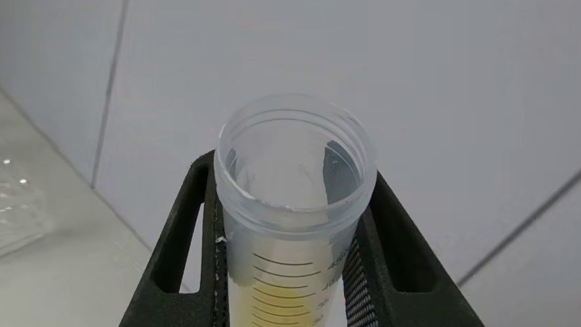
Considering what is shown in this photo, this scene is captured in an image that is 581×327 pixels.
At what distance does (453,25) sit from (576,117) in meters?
0.09

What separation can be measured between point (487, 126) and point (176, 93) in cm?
28.3

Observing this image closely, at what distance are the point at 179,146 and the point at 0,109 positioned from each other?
0.37 metres

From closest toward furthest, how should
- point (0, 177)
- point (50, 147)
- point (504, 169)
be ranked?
1. point (504, 169)
2. point (0, 177)
3. point (50, 147)

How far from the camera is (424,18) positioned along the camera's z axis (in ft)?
0.94

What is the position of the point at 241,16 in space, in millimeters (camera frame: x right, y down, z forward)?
(-42, -123, 362)

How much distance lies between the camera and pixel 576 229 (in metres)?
0.27

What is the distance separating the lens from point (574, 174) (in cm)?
26.5

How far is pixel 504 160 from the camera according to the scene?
282mm

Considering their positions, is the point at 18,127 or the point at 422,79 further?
the point at 18,127

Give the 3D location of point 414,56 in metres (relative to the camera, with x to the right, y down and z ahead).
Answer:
(0.081, -0.070, 0.296)

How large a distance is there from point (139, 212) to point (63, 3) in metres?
0.27

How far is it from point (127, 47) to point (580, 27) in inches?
15.43

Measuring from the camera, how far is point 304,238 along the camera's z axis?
9.1 centimetres

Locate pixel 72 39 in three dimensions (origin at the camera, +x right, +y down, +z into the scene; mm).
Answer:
(-267, -152, 503)

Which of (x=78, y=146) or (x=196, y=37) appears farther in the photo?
(x=78, y=146)

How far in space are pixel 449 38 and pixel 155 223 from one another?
0.38 metres

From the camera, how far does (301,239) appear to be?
0.300 ft

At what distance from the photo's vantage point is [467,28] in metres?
0.28

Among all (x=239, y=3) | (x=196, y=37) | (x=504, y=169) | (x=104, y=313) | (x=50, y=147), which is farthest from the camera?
(x=50, y=147)

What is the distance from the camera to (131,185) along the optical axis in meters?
0.52

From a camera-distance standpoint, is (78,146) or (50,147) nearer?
(78,146)

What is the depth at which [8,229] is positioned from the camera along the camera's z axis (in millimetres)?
461
